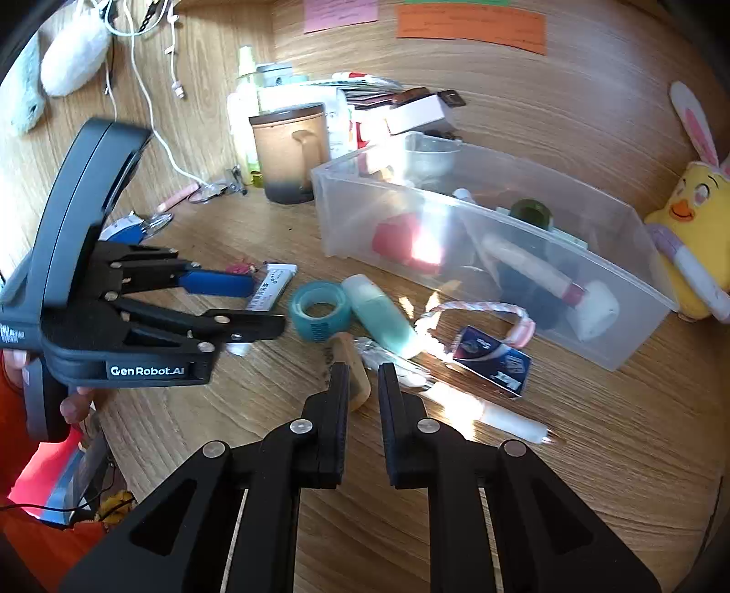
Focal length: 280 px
Find the depth of point <378, 405>. Tell me briefly.
Its depth is about 0.142 metres.
i need the depth for point <174, 157>
Tell me briefly.
0.335 metres.
I want to know how far point <249, 96> is from the camera. Tell me briefly.
About 0.272 metres.
How far is point <225, 238> from point <517, 366>? Tell me briefly.
That's roughly 0.292 metres.
Tell me if point <392, 257> is farther away than point <225, 238>. Return a boolean.
false
